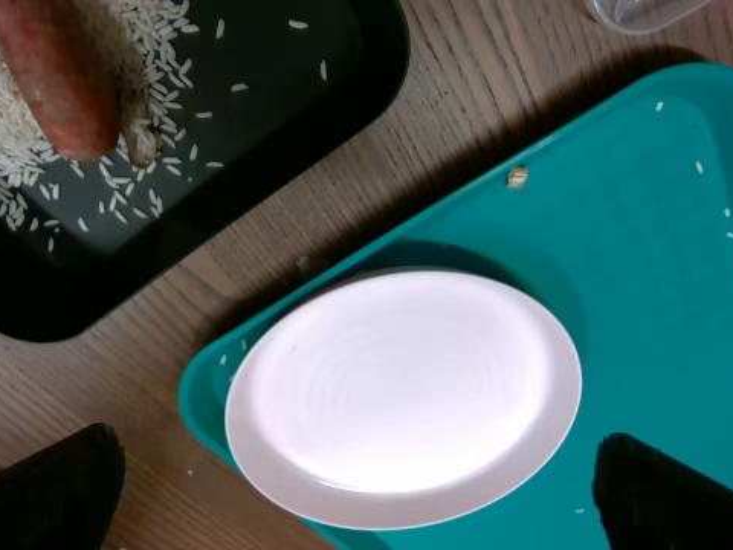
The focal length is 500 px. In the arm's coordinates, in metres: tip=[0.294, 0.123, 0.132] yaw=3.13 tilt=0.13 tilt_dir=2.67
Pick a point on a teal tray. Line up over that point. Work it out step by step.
Teal tray: at (608, 239)
Spot straight below the gripper: (320, 194)
Gap right in the image ≈ 0.138 m
Gap up in the image ≈ -0.025 m
Image right, in the arm's axes = (cos(yaw), sin(yaw)) = (cos(3.13), sin(3.13)) = (-1.000, 0.012)
Image up, in the arm's axes = (-sin(yaw), cos(yaw)) = (-0.012, -1.000)
Move = gap right × image right + gap up × image up = 0.138 × (-1.000, 0.012) + (-0.025) × (-0.012, -1.000) = (-0.138, 0.027) m
New position = tip + move = (0.294, 0.123) + (-0.138, 0.027) = (0.156, 0.150) m
Distance to move = √((-0.138)² + 0.027²) = 0.141 m
Lined up already (within 0.02 m)? 0.141 ≥ 0.02, so no
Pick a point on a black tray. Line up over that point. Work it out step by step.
Black tray: at (34, 292)
Spot straight below the gripper: (320, 194)
Gap right in the image ≈ -0.122 m
Gap up in the image ≈ -0.032 m
Image right, in the arm's axes = (cos(yaw), sin(yaw)) = (cos(3.13), sin(3.13)) = (-1.000, 0.012)
Image up, in the arm's axes = (-sin(yaw), cos(yaw)) = (-0.012, -1.000)
Move = gap right × image right + gap up × image up = -0.122 × (-1.000, 0.012) + (-0.032) × (-0.012, -1.000) = (0.122, 0.031) m
New position = tip + move = (0.294, 0.123) + (0.122, 0.031) = (0.416, 0.154) m
Distance to move = √(0.122² + 0.031²) = 0.126 m
Lined up already (within 0.02 m)? 0.126 ≥ 0.02, so no
